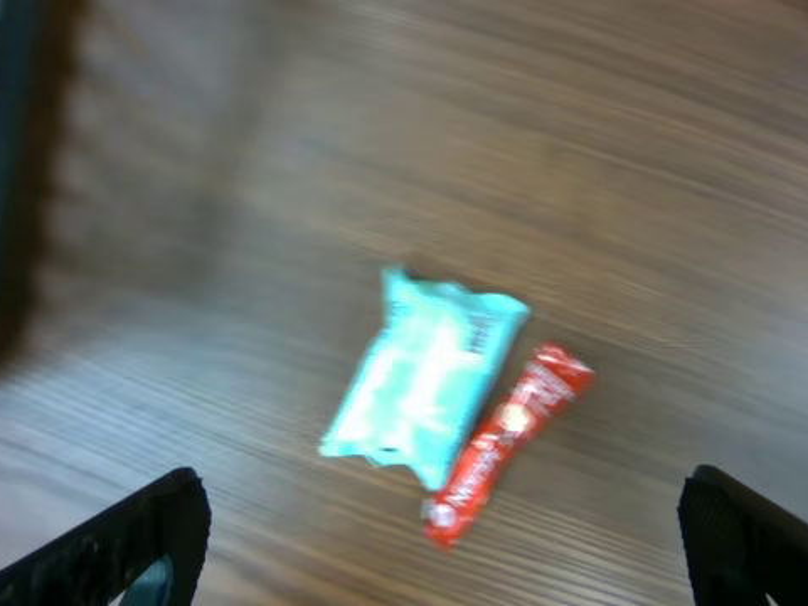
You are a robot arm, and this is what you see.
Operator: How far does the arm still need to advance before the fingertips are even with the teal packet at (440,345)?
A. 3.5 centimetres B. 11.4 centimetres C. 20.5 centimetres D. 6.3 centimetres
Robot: C.
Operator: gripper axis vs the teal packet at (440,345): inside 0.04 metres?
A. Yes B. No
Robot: B.
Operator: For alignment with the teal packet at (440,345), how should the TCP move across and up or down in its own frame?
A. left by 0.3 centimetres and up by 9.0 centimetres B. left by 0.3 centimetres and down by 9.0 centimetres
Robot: B.
